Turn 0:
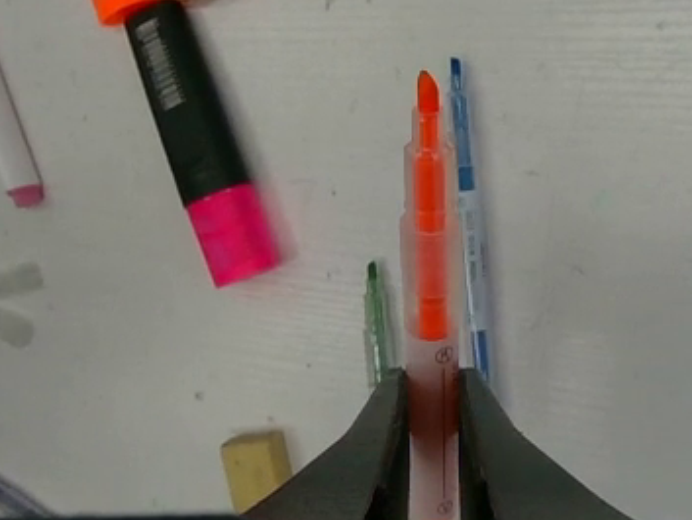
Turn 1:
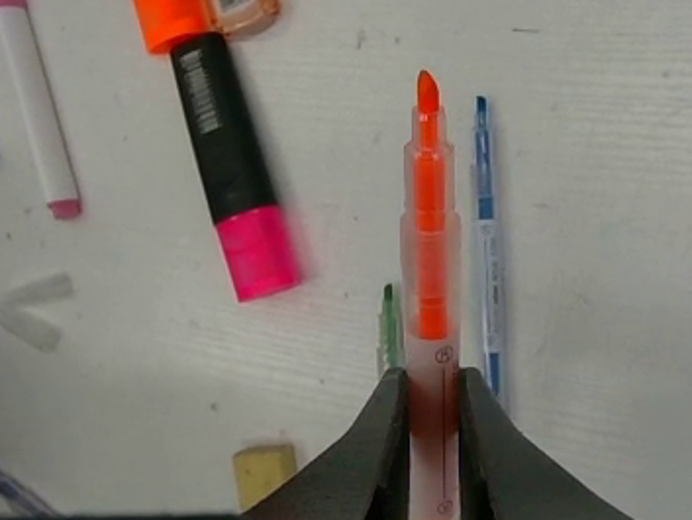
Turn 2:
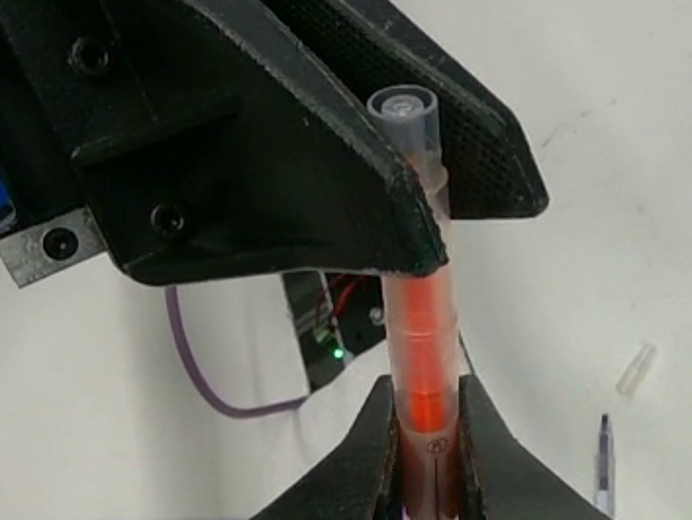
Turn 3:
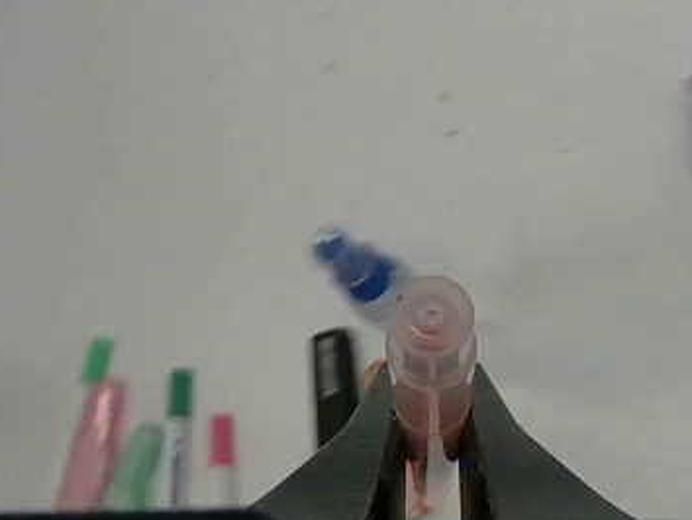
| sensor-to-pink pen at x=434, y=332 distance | 4 in |
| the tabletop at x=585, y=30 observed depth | 18 in |
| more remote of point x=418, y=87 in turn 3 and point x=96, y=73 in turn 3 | Point x=96, y=73 in turn 3 |
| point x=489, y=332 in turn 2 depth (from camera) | 20 in |
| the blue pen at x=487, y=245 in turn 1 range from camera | 11 in |
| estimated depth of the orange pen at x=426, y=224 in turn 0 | 5 in |
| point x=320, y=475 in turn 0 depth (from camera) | 4 in |
